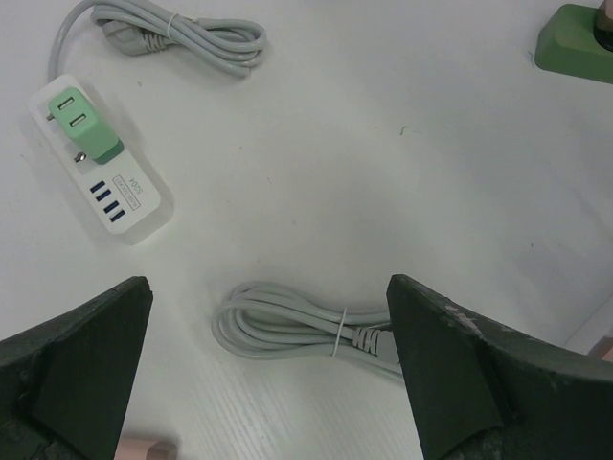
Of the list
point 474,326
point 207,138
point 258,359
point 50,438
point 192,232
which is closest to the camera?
point 50,438

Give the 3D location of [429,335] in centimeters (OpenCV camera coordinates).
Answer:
(3.2, 2.8, 11.2)

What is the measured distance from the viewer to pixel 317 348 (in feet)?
1.006

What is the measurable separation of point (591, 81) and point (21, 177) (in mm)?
506

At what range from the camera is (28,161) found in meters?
0.351

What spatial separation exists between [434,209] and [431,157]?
0.046 m

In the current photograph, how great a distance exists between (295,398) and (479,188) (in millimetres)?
220

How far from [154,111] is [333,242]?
0.658ft

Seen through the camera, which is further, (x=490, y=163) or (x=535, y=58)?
(x=535, y=58)

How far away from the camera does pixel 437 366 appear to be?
0.107 metres

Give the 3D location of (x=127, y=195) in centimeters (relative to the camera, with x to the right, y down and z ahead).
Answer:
(-13.9, -2.6, 31.1)

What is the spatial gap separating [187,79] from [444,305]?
341 mm

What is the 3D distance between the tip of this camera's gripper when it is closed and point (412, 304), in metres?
0.051

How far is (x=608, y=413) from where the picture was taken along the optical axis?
0.055 metres

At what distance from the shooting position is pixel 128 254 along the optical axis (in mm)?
328

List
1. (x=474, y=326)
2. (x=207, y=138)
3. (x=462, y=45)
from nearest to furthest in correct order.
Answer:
(x=474, y=326), (x=207, y=138), (x=462, y=45)

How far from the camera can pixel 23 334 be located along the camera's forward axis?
0.087 meters

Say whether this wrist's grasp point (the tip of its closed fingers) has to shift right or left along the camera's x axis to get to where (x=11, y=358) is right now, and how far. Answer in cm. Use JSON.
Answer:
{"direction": "left", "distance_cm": 4.1}

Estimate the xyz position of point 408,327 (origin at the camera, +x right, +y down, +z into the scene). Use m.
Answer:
(0.031, 0.030, 0.129)

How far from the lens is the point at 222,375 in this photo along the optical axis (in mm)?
304

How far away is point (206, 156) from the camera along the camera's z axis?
0.354 meters

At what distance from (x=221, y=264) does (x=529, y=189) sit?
255mm

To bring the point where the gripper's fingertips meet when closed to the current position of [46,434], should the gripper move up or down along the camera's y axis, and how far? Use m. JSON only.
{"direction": "down", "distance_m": 0.021}

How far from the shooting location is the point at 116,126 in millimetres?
362

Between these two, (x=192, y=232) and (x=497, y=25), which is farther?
(x=497, y=25)

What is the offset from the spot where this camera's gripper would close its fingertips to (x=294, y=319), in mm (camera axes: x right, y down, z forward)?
(4, 48, 165)

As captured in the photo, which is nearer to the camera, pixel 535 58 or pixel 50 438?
pixel 50 438
